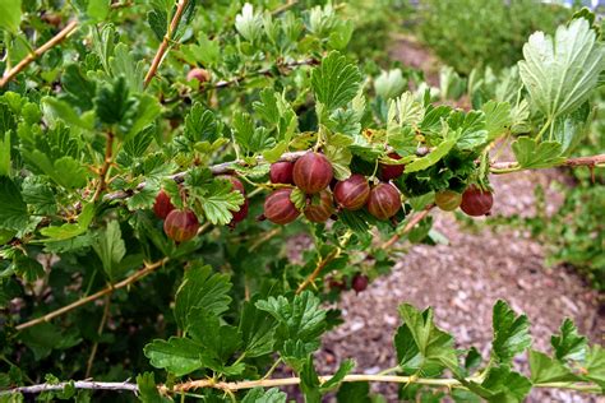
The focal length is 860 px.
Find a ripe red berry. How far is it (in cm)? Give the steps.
Pixel: (244, 205)
Edges: (234, 176), (240, 221)
Apparent size = √((240 − 234)² + (221 − 176)²) = 45 px
Real size ≈ 2.1 cm
Distance = focal length × real size / apparent size = 860 × 2.1 / 45 = 40.1 cm
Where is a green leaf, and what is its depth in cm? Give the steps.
Pixel: (423, 343)
Edges: (400, 306), (440, 370)
Apparent size = √((440 − 400)² + (370 − 306)²) = 75 px
Real size ≈ 3.7 cm
Distance = focal length × real size / apparent size = 860 × 3.7 / 75 = 42.4 cm
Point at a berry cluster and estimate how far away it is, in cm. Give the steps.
Pixel: (322, 195)
Edges: (153, 205), (488, 190)
Apparent size = √((488 − 153)² + (205 − 190)²) = 335 px
Real size ≈ 15.3 cm
Distance = focal length × real size / apparent size = 860 × 15.3 / 335 = 39.3 cm
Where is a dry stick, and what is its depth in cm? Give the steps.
Pixel: (96, 295)
Edges: (17, 329), (169, 259)
Apparent size = √((169 − 17)² + (329 − 259)²) = 167 px
Real size ≈ 10.5 cm
Distance = focal length × real size / apparent size = 860 × 10.5 / 167 = 54.1 cm
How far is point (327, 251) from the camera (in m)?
0.526
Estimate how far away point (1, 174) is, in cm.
37.3
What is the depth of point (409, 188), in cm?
40.3
